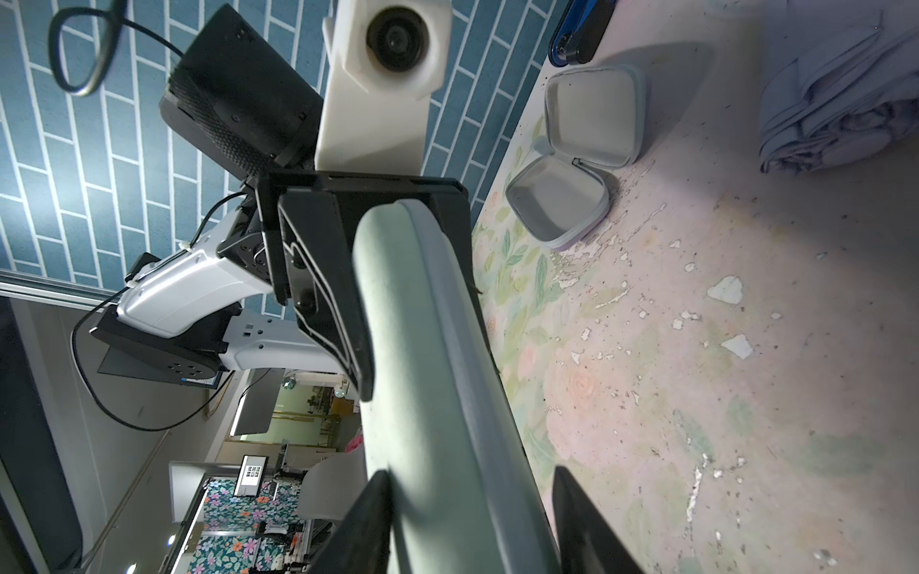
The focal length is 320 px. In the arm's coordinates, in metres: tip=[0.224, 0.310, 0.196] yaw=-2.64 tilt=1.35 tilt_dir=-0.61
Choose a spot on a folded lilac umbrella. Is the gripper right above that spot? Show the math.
Folded lilac umbrella: at (836, 109)
Where the gripper would land: (794, 507)
Error right in the image ≈ 0.104 m
Error up in the image ≈ 0.148 m
Image right, in the arm's axes = (cos(yaw), sin(yaw)) = (cos(-2.64), sin(-2.64)) = (-0.877, -0.481)
Image up, in the arm's axes = (-sin(yaw), cos(yaw)) = (0.481, -0.877)
Move = error right * image right + error up * image up = 0.104 * (-0.877, -0.481) + 0.148 * (0.481, -0.877) = (-0.020, -0.180) m
Target = tip + move = (0.224, 0.310) + (-0.020, -0.180) = (0.204, 0.130) m
Length of the move = sqrt((-0.020)^2 + (-0.180)^2) = 0.181 m
Lined up (within 0.02 m)? 0.181 >= 0.02, so no
